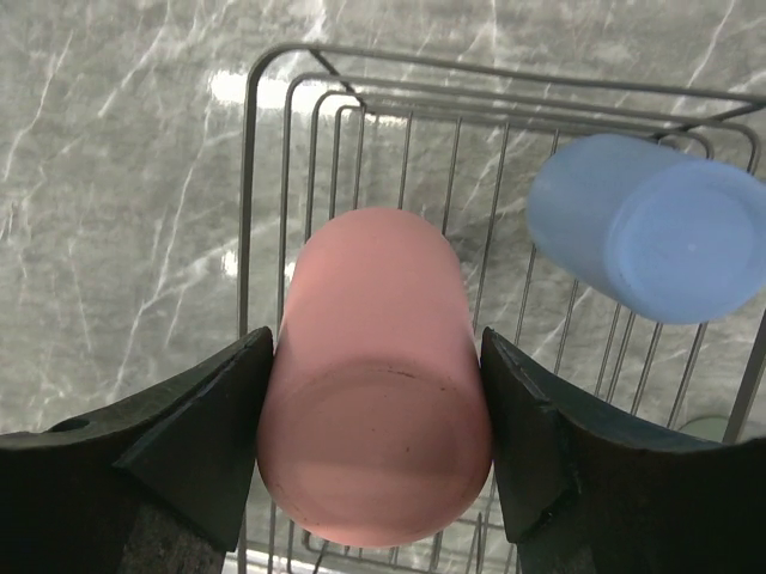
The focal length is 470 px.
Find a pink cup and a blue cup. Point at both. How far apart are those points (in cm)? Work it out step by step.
Pink cup: pixel (376, 439), depth ≈ 11.4 cm
Blue cup: pixel (658, 226), depth ≈ 16.8 cm
Offset across the image ≈ 11.6 cm
Depth offset = 16.8 − 11.4 = 5.4 cm
Straight-line distance = √(offset across the image² + depth offset²) = √(11.6² + 5.4²) = 12.8 cm
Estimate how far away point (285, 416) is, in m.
0.113
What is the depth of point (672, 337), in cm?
33.4
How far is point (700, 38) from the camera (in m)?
0.281
